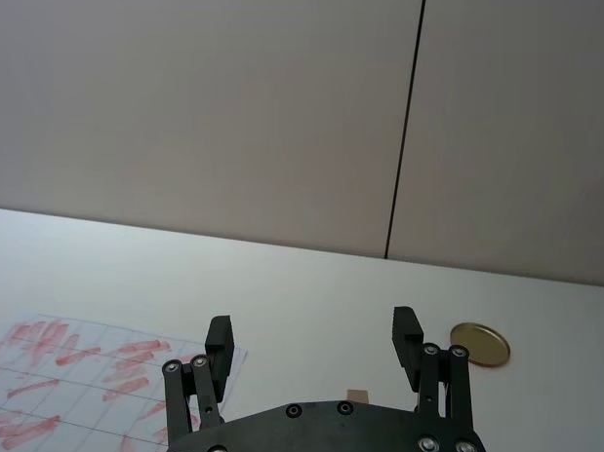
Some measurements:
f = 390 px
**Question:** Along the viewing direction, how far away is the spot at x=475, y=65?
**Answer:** 43.3 cm

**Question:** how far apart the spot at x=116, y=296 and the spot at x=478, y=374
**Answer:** 44.3 cm

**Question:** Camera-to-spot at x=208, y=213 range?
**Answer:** 61.1 cm

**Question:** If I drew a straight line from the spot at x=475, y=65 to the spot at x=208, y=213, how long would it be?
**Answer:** 42.2 cm

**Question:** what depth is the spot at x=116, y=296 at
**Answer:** 49.9 cm

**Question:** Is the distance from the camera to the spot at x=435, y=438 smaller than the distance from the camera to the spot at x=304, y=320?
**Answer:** yes

